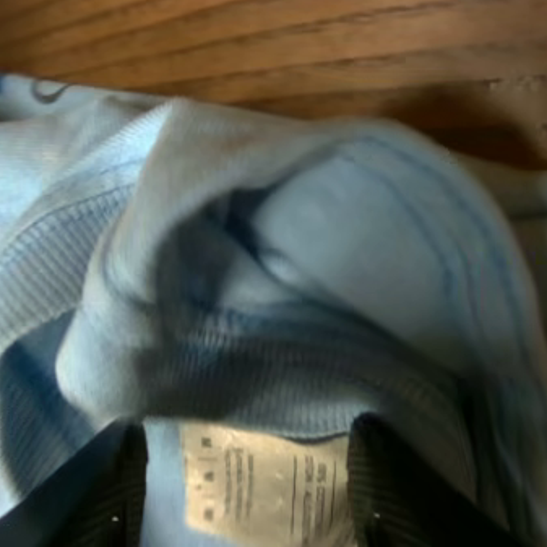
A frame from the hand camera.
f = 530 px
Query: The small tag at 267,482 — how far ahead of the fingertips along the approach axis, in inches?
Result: approx. 0.2 in
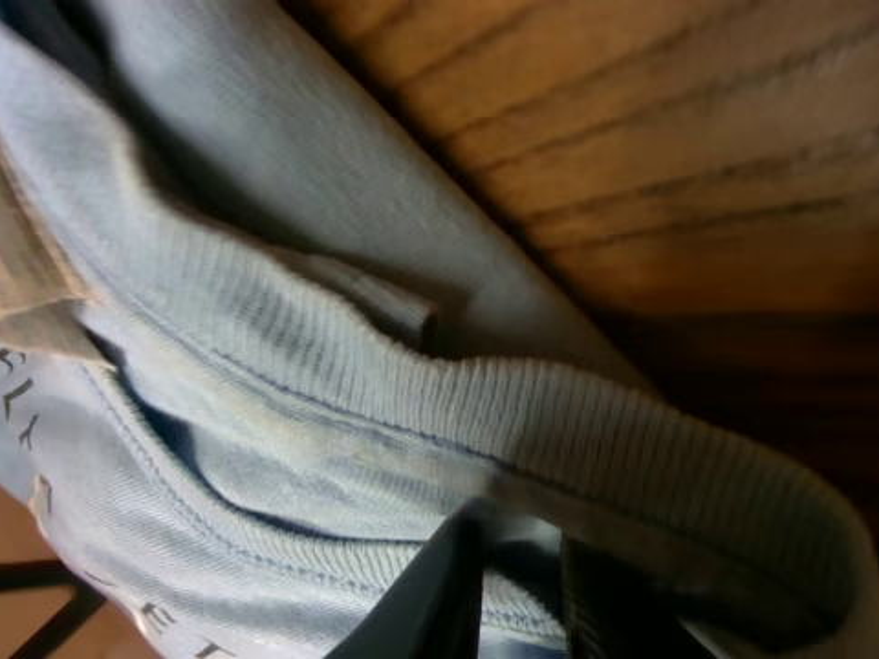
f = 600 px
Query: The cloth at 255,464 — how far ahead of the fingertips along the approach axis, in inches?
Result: approx. 0.8 in
